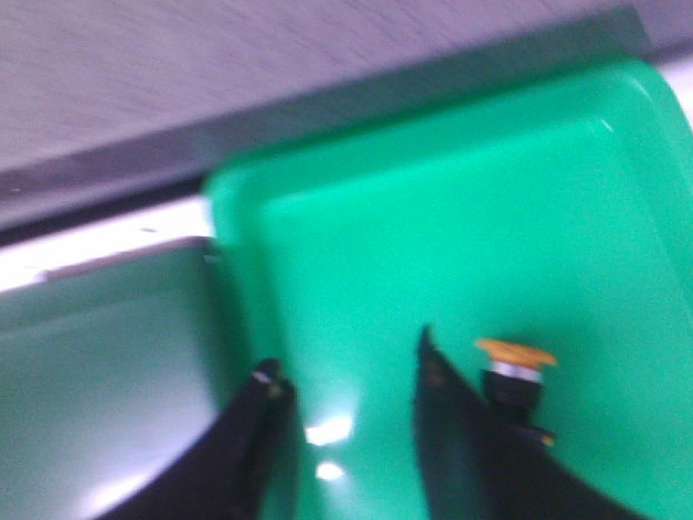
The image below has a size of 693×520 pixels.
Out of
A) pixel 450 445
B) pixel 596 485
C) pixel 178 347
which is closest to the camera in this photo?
pixel 450 445

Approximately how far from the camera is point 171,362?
0.240m

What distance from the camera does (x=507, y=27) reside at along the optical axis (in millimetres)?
238

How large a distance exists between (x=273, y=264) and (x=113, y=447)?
126mm

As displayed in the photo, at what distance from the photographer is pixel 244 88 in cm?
24.3

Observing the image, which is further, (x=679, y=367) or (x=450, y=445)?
(x=679, y=367)

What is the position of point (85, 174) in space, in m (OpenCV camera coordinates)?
(-0.126, -0.041, 0.262)

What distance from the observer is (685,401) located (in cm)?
28.4

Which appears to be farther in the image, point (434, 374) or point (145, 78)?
point (145, 78)

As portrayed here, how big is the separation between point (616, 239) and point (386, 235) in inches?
4.99

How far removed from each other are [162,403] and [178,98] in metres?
0.135

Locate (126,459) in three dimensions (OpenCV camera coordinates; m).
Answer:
(-0.093, 0.084, 0.232)

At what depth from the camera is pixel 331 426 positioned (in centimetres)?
29.5

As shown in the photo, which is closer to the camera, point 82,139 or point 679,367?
point 82,139

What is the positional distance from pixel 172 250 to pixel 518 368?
172 millimetres

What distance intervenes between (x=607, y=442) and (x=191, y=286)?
22.2cm

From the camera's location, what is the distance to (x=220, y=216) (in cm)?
29.8

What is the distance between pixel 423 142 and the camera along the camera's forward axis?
0.307m

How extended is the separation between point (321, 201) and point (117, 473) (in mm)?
174

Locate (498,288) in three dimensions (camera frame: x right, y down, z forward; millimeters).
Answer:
(84, 16, 305)

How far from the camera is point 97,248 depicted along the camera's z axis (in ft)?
1.057

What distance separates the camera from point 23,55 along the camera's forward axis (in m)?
0.256

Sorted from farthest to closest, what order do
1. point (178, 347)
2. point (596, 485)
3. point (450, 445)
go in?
point (596, 485)
point (178, 347)
point (450, 445)
